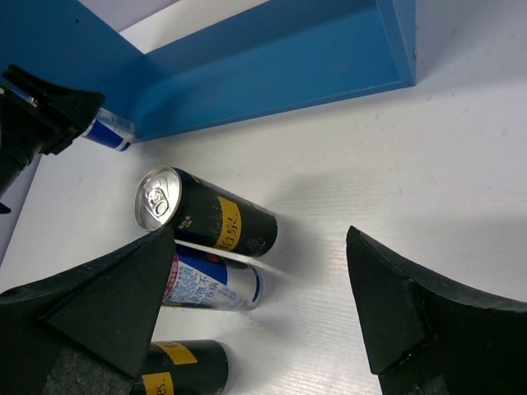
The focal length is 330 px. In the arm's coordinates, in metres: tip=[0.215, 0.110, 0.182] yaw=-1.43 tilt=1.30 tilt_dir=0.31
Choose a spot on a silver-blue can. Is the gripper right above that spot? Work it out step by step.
Silver-blue can: pixel (206, 280)
Going straight down, the gripper lands at: (372, 279)
Gap right in the picture ≈ -0.113 m
Gap up in the picture ≈ -0.003 m
Picture right, in the arm's axes = (cos(yaw), sin(yaw)) = (cos(-1.43), sin(-1.43)) = (0.140, -0.990)
Picture up, in the arm's axes = (-sin(yaw), cos(yaw)) = (0.990, 0.140)
Move = gap right × picture right + gap up × picture up = -0.113 × (0.140, -0.990) + (-0.003) × (0.990, 0.140) = (-0.019, 0.111) m
Goal = tip + move = (0.215, 0.110) + (-0.019, 0.111) = (0.196, 0.221) m
Length of the move = √((-0.019)² + 0.111²) = 0.113 m
Lined up (within 0.02 m)? 0.113 ≥ 0.02, so no
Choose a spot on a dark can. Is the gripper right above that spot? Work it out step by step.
Dark can: pixel (207, 216)
Going straight down, the gripper lands at: (372, 279)
Gap right in the picture ≈ -0.095 m
Gap up in the picture ≈ 0.045 m
Picture right, in the arm's axes = (cos(yaw), sin(yaw)) = (cos(-1.43), sin(-1.43)) = (0.140, -0.990)
Picture up, in the arm's axes = (-sin(yaw), cos(yaw)) = (0.990, 0.140)
Move = gap right × picture right + gap up × picture up = -0.095 × (0.140, -0.990) + 0.045 × (0.990, 0.140) = (0.031, 0.100) m
Goal = tip + move = (0.215, 0.110) + (0.031, 0.100) = (0.246, 0.210) m
Length of the move = √(0.031² + 0.100²) = 0.105 m
Lined up (within 0.02 m)? 0.105 ≥ 0.02, so no
